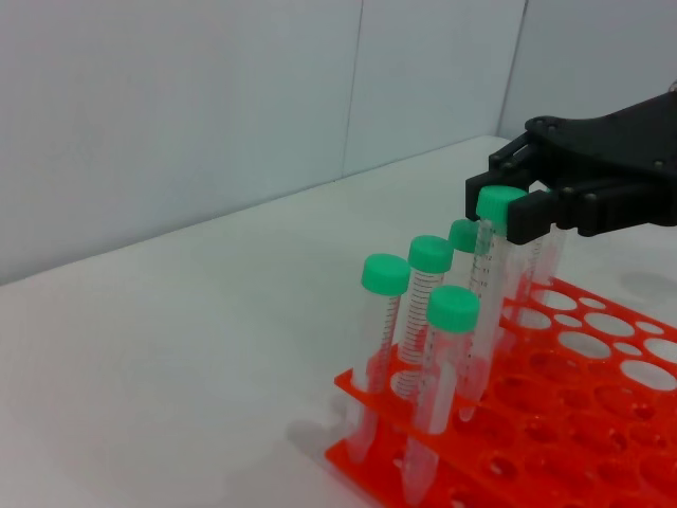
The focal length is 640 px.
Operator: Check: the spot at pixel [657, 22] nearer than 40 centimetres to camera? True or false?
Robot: False
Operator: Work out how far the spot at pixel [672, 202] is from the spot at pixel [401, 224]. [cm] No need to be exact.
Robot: 37 centimetres
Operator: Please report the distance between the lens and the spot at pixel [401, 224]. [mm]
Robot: 633 millimetres
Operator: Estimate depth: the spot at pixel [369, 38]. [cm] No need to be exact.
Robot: 68 centimetres
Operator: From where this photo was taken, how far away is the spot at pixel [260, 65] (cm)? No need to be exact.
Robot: 57 centimetres
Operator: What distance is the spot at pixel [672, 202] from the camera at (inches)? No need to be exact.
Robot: 11 inches
